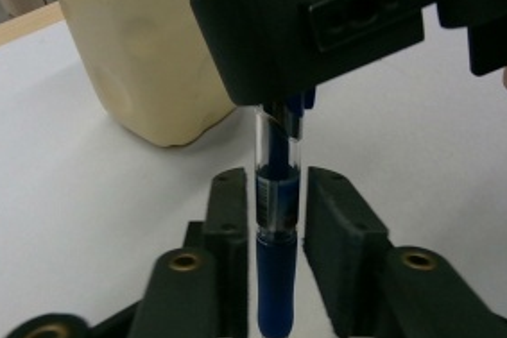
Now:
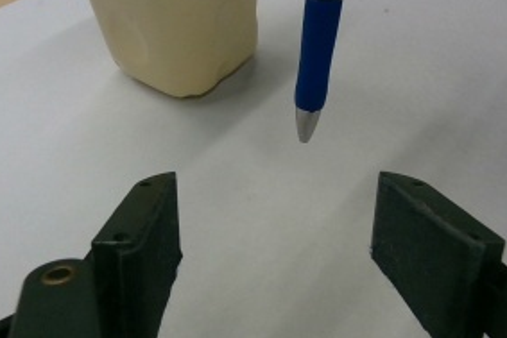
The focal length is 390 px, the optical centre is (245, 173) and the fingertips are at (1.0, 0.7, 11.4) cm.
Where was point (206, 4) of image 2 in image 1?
[186, 62]
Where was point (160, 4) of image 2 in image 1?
[139, 62]
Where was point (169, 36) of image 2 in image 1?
[150, 91]
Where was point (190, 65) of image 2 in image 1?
[172, 117]
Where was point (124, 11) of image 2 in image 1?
[108, 65]
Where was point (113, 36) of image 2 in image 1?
[100, 86]
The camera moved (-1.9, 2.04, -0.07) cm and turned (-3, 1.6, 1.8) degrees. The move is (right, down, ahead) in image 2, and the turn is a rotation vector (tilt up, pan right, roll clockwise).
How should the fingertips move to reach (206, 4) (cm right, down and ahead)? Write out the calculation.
Match in image 1: (186, 62)
Lens distortion: small
With the camera's turn undone = (186, 62) rotated by (3, -1.6, -1.8) degrees = (170, 41)
Disparity in y = 41 - 4 = 37 px
Pixels from centre = 41 - 173 = -132 px
Depth = (focal length * move down - pixels from centre * move ahead) / disparity = (390 * 2.04 - (-132) * (-0.07)) / 37 = (795.6 - 9.24) / 37 = 786.36 / 37 = 21.3 cm
Right of the camera = (x - centre x) * depth / focal length = (206 - 245) * 21.3 / 390 = -2.1 cm
Down from the camera = (y - centre y) * depth / focal length = (4 - 173) * 21.3 / 390 = -9.2 cm
Offset = (right, down, depth) - fingertips = (-2.1, -9.2, 21.3) - (1.0, 0.7, 11.4) = (-3.1, -9.9, 9.9) cm
Is that point where the fingertips would close? no
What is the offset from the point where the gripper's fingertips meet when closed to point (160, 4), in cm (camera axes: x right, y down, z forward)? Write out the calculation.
Match in image 1: (139, 62)
Lens distortion: small
With the camera's turn undone = (139, 62) rotated by (3, -1.6, -1.8) degrees = (122, 42)
Disparity in x = 122 - 160 = -38 px
Pixels from centre = 122 - 245 = -123 px
Depth = (focal length * move right - pixels from centre * move ahead) / disparity = (390 * (-1.9) - (-123) * (-0.07)) / (-38) = (-741 - 8.61) / (-38) = -749.61 / (-38) = 19.7 cm
Right of the camera = (x - centre x) * depth / focal length = (160 - 245) * 19.7 / 390 = -4.3 cm
Down from the camera = (y - centre y) * depth / focal length = (4 - 173) * 19.7 / 390 = -8.5 cm
Offset = (right, down, depth) - fingertips = (-4.3, -8.5, 19.7) - (1.0, 0.7, 11.4) = (-5.3, -9.2, 8.3) cm
Is that point where the fingertips would close? no
